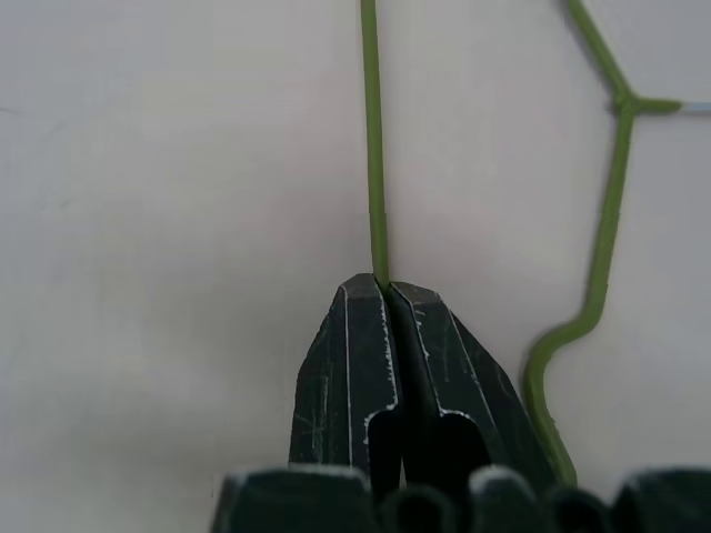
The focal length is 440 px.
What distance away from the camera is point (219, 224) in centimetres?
10.7

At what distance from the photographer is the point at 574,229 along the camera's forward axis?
0.12 m

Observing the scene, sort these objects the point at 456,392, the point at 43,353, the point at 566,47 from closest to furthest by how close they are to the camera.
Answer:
the point at 456,392 → the point at 43,353 → the point at 566,47

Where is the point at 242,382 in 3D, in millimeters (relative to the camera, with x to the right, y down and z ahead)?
(-24, 26, 98)

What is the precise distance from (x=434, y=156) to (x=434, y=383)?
0.245 feet

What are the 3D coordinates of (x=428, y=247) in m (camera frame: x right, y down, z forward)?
(0.019, -0.005, 0.111)

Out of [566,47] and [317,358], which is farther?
[566,47]

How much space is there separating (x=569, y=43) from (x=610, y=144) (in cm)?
3.8

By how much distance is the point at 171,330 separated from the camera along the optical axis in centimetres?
10.1

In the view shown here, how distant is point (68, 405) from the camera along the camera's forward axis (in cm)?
9.3

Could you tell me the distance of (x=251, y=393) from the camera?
97 millimetres

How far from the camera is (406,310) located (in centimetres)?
7.5

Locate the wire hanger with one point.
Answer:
(373, 168)

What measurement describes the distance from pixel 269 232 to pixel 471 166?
0.188ft

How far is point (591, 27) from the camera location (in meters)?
0.14

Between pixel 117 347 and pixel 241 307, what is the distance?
29mm

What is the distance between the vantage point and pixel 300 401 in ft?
0.21

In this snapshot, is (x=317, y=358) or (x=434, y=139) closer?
(x=317, y=358)
